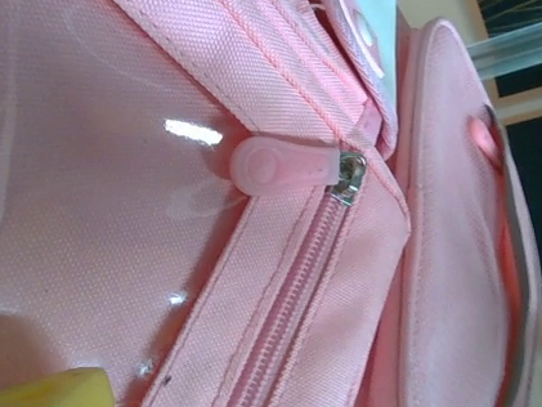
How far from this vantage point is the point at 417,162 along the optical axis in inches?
7.35

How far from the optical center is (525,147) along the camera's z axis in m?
0.701

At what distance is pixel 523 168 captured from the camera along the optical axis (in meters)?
0.698

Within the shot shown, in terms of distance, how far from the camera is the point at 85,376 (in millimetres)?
89

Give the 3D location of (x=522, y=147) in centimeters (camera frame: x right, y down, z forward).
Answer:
(36.2, -8.1, 70.3)

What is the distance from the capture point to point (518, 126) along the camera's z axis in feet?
2.329

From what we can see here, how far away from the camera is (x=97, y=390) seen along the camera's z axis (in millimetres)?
91

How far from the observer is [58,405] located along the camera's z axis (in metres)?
0.080

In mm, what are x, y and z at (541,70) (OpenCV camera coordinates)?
(392, -194, 703)

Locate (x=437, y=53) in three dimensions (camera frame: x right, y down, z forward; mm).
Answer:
(74, -67, 221)

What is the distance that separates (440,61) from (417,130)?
1.94 inches

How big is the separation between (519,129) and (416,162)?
0.612 metres

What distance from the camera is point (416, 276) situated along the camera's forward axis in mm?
169

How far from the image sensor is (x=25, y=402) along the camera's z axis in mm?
80
